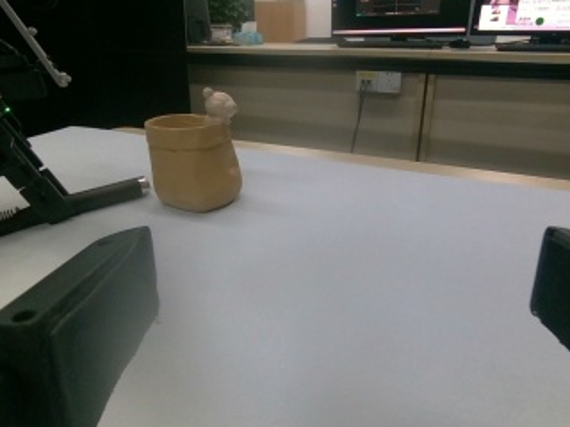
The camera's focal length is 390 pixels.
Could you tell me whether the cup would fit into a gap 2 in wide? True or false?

false

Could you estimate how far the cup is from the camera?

13.2 in

